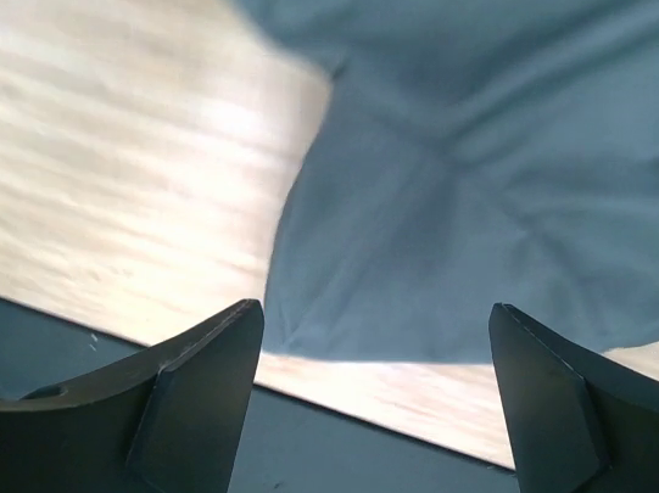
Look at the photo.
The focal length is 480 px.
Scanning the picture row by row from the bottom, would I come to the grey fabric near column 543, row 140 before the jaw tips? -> No.
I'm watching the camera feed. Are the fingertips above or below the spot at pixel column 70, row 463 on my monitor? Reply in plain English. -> In the image, the fingertips are above the spot at pixel column 70, row 463.
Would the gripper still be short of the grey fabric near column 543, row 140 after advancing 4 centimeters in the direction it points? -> Yes
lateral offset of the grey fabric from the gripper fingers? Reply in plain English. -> 7.0 centimeters to the right to line up with the grey fabric.
